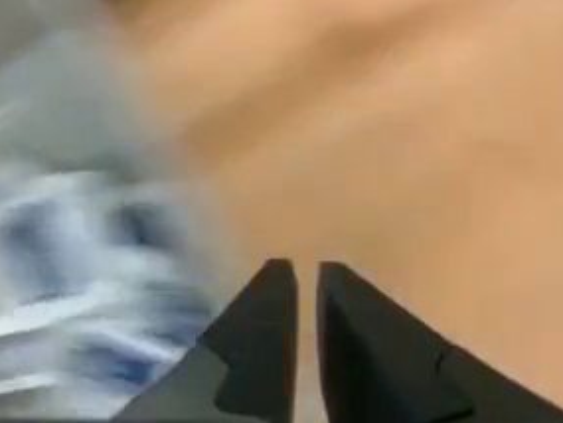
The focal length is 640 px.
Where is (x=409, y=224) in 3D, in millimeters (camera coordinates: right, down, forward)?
(47, 4, 236)

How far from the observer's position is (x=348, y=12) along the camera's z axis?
0.24 meters

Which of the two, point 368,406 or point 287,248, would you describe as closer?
point 368,406

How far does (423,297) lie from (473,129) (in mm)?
64

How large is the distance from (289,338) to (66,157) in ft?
0.65

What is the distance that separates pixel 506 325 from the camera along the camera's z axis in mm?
230

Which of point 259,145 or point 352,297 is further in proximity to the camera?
point 259,145

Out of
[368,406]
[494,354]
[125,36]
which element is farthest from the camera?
[125,36]

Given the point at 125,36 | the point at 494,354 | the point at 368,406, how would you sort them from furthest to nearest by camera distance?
the point at 125,36 → the point at 494,354 → the point at 368,406

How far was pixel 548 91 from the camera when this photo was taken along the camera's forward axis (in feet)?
0.76

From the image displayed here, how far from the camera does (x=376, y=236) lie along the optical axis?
237 mm

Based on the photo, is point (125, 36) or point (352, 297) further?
point (125, 36)

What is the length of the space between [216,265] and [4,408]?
10.1 centimetres

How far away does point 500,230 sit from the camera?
23.2 cm

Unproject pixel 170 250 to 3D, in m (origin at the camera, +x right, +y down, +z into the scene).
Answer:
(-0.042, 0.014, 0.243)

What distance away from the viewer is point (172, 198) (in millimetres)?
245

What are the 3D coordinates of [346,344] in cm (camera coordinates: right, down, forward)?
(0.9, 1.8, 8.6)

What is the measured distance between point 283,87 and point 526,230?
0.336ft

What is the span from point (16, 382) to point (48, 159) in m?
0.09

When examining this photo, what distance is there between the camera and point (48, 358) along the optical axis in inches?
9.63

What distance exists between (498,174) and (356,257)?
0.06 meters

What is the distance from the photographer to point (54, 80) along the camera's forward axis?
254 millimetres

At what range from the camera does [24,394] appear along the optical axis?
9.72 inches
